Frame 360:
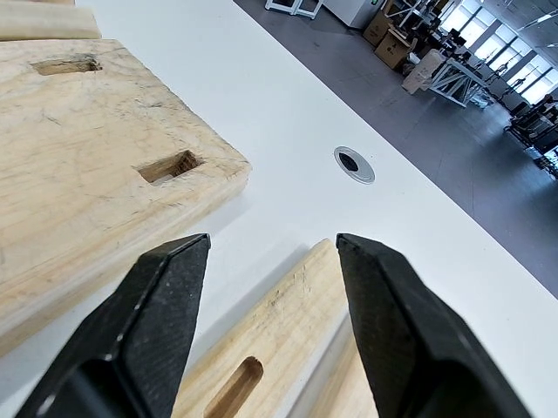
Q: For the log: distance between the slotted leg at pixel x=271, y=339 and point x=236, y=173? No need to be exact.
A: The 3D distance between the slotted leg at pixel x=271, y=339 and point x=236, y=173 comes to 101 mm.
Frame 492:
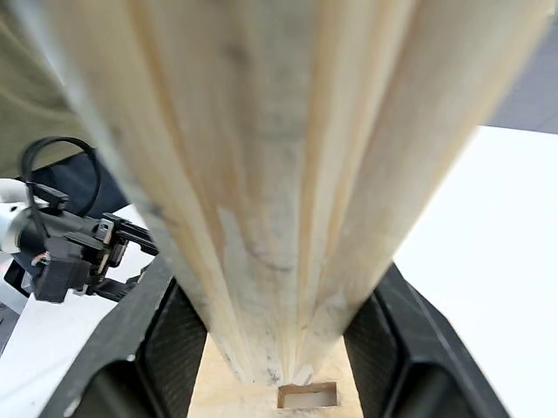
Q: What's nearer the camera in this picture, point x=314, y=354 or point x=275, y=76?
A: Comparing how far point x=314, y=354 and point x=275, y=76 are from the camera, the nearer is point x=275, y=76.
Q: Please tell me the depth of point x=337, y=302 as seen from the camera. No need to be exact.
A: The estimated depth of point x=337, y=302 from the camera is 63 mm.
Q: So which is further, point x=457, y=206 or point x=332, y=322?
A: Between point x=457, y=206 and point x=332, y=322, the object deeper in the scene is point x=457, y=206.
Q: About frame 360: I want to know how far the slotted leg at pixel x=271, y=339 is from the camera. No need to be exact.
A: From the lens, the slotted leg at pixel x=271, y=339 is about 126 mm away.
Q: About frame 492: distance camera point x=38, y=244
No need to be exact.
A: Measured from the camera, point x=38, y=244 is 226 mm away.
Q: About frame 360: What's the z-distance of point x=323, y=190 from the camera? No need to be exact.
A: The distance between the camera and point x=323, y=190 comes out to 252 mm.
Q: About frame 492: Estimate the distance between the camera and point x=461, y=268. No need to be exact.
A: In camera coordinates, point x=461, y=268 has a depth of 213 mm.
